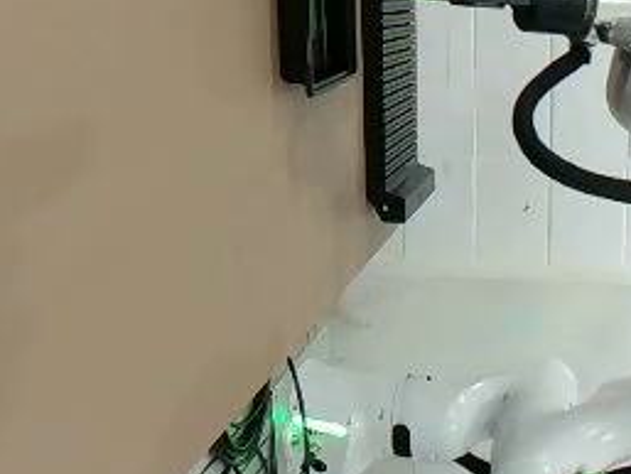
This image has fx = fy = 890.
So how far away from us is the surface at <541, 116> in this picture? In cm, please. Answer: That's 211.6 centimeters.
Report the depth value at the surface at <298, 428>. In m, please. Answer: Around 1.146 meters.
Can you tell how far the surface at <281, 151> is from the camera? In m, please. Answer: 0.750 meters.
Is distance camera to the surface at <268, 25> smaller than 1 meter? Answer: Yes
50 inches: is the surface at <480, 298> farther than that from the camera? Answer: Yes
